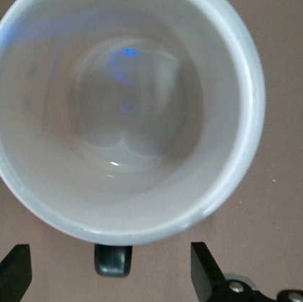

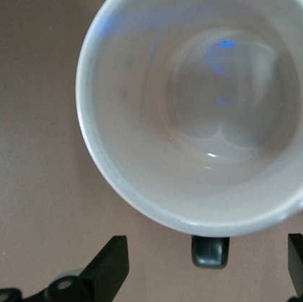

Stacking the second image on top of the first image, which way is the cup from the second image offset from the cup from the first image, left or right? right
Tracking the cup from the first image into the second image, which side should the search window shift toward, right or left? right
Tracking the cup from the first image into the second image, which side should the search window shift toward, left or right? right
